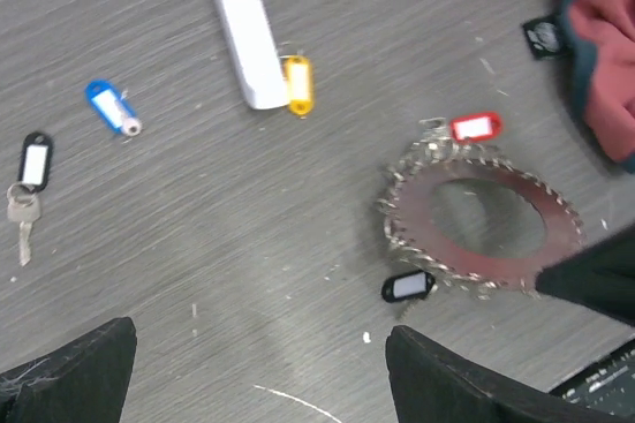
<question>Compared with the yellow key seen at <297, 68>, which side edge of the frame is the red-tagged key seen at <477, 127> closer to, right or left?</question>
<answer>right</answer>
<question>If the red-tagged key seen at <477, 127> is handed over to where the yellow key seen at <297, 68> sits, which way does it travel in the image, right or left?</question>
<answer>left</answer>
